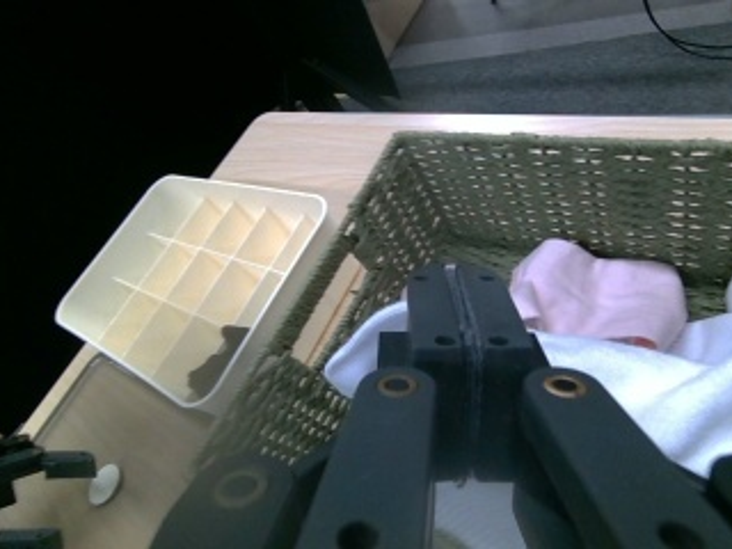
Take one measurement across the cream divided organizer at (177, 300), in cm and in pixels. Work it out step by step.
Physical size: about 20.4 cm
Opposite edges: (133, 368), (256, 186)
Apparent size = sqrt((256 - 133)^2 + (368 - 186)^2) = 220 px
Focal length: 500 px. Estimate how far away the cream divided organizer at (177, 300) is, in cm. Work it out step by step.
Distance from the camera = focal length * physical size / apparent size = 500 * 20.4 / 220 = 46.4 cm
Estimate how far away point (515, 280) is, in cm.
36.1
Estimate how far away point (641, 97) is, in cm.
127.6
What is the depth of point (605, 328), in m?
0.292
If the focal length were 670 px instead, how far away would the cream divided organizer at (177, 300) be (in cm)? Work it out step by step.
Distance from the camera = focal length * physical size / apparent size = 670 * 20.4 / 220 = 62.1 cm
